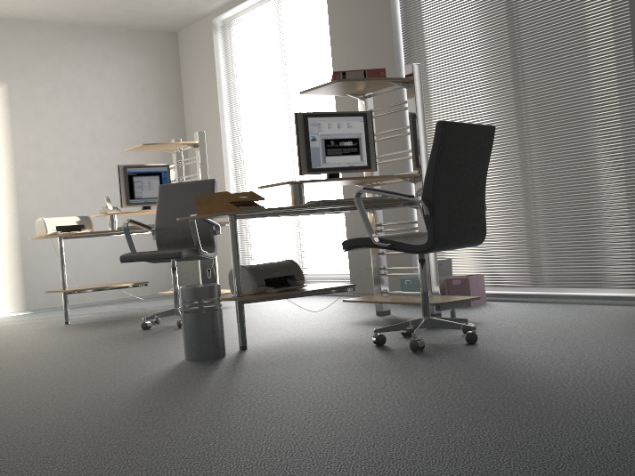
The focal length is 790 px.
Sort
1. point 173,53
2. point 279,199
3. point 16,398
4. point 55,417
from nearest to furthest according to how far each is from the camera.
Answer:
point 55,417 → point 16,398 → point 279,199 → point 173,53

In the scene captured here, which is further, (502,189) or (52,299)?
(52,299)

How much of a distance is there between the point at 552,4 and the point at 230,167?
4277 mm

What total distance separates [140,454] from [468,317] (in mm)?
2855

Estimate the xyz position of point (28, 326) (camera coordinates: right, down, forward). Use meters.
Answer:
(-2.37, 0.73, 6.48)

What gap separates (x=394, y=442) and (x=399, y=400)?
509mm

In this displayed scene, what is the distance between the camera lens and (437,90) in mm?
5919

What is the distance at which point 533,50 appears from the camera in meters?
5.19

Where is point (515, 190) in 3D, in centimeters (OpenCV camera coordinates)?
(135, -32, 540)

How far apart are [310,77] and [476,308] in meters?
2.97

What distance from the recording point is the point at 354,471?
1.96 meters

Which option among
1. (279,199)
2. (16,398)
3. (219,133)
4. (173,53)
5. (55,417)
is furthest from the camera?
(173,53)

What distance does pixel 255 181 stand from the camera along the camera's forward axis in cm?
806

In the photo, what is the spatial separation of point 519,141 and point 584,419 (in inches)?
131

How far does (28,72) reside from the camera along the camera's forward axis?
8027 millimetres

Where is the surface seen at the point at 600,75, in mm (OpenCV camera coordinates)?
(1726, -993, 4803)

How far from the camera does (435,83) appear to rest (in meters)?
5.92

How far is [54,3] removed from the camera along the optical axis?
7583 millimetres

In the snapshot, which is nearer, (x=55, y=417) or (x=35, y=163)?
(x=55, y=417)

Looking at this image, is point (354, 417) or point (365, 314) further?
point (365, 314)

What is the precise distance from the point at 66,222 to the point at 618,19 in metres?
4.50

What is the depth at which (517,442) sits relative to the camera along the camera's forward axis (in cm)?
210

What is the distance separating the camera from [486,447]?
6.80 ft
